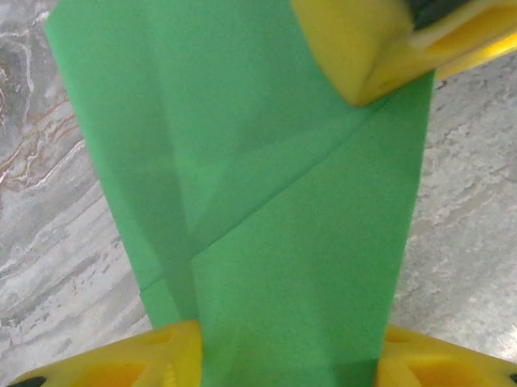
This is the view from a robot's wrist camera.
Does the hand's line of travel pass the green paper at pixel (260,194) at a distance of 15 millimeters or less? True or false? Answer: false
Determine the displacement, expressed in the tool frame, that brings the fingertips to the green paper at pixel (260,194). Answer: left 4 millimeters, up 33 millimeters, forward 17 millimeters
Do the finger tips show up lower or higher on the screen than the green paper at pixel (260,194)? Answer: lower
